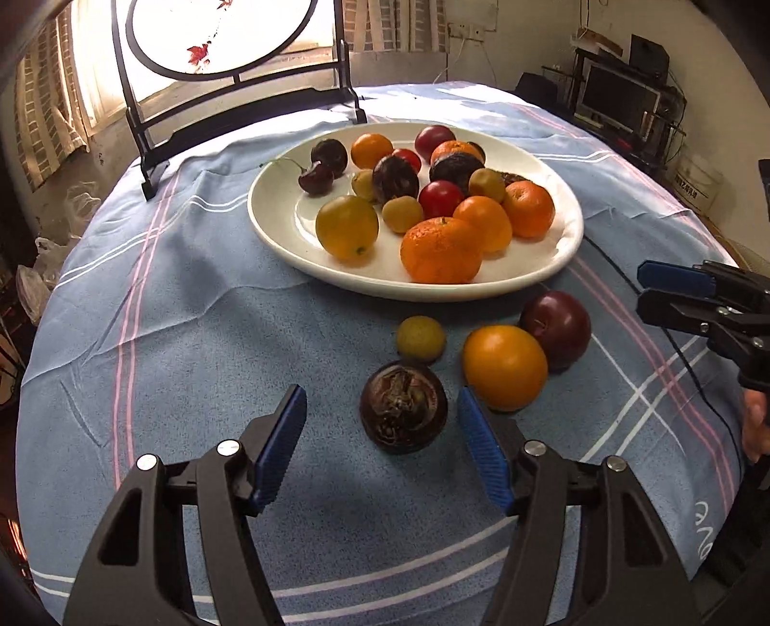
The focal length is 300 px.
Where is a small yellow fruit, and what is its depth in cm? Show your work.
Location: (420, 338)
Endpoints: (396, 332), (446, 345)
Size in the image = sqrt((446 - 396)**2 + (345 - 332)**2) = 52 px
Actual size ~ 2.5 cm
Depth = focal length * actual size / size in the image = 300 * 2.5 / 52 = 14.4 cm
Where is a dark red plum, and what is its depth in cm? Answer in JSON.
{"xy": [557, 329], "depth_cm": 12.0}
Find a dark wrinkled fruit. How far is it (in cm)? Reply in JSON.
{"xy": [403, 408], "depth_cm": 11.1}
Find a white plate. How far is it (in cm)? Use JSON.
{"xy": [568, 226], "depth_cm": 17.2}
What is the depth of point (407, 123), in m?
0.278
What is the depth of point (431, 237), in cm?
14.2
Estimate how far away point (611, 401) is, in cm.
12.1
